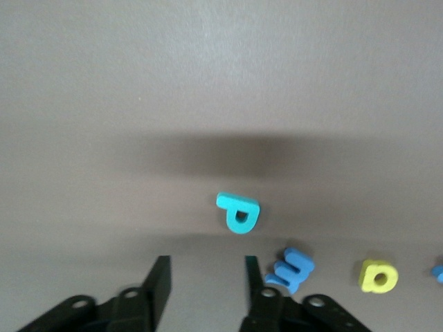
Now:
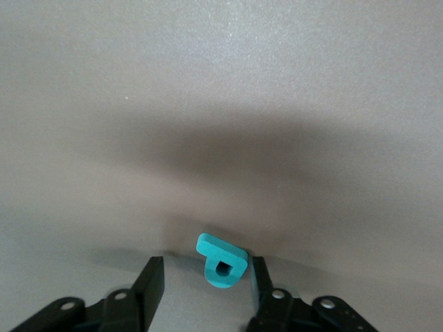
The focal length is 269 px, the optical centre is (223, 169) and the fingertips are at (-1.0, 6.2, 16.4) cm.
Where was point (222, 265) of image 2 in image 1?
[239, 213]
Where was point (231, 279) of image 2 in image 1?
[248, 224]
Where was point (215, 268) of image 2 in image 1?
[234, 216]
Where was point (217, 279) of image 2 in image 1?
[237, 225]
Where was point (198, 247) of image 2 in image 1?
[218, 202]
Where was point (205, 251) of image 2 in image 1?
[225, 204]
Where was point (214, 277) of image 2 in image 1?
[234, 226]
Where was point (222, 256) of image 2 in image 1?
[239, 206]
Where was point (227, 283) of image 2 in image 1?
[245, 227]
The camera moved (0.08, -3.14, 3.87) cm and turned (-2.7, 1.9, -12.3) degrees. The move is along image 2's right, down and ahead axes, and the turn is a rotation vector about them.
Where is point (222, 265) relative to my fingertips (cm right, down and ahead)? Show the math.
Same point in image 1: (239, 213)
Lens distortion: small
Corrected for the turn = (239, 213) rotated by (2.7, -1.9, 12.3) degrees = (222, 202)
Disparity in y = 202 - 265 = -63 px
Pixels from centre = 202 - 169 = 33 px
Depth = (focal length · move down - pixels from centre · move ahead) / disparity = (269 · (-3.14) - 33 · 3.87) / (-63) = (-844.66 - 127.71) / (-63) = -972.37 / (-63) = 15.4 cm
Right of the camera = (x - centre x) · depth / focal length = (222 - 223) · 15.4 / 269 = -0.1 cm
Down from the camera = (y - centre y) · depth / focal length = (265 - 169) · 15.4 / 269 = 5.5 cm
Offset = (right, down, depth) - fingertips = (-0.1, 5.5, 15.4) - (-1.0, 6.2, 16.4) = (0.9, -0.7, -1.0) cm
Is that point where the fingertips would close? yes
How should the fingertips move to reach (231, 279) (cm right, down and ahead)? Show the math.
Same point in image 1: (248, 224)
Lens distortion: small
Corrected for the turn = (248, 224) rotated by (2.7, -1.9, 12.3) degrees = (228, 214)
Disparity in y = 214 - 279 = -65 px
Pixels from centre = 214 - 169 = 45 px
Depth = (focal length · move down - pixels from centre · move ahead) / disparity = (269 · (-3.14) - 45 · 3.87) / (-65) = (-844.66 - 174.15) / (-65) = -1018.81 / (-65) = 15.7 cm
Right of the camera = (x - centre x) · depth / focal length = (231 - 223) · 15.7 / 269 = 0.5 cm
Down from the camera = (y - centre y) · depth / focal length = (279 - 169) · 15.7 / 269 = 6.4 cm
Offset = (right, down, depth) - fingertips = (0.5, 6.4, 15.7) - (-1.0, 6.2, 16.4) = (1.5, 0.2, -0.7) cm
Is that point where the fingertips would close? yes
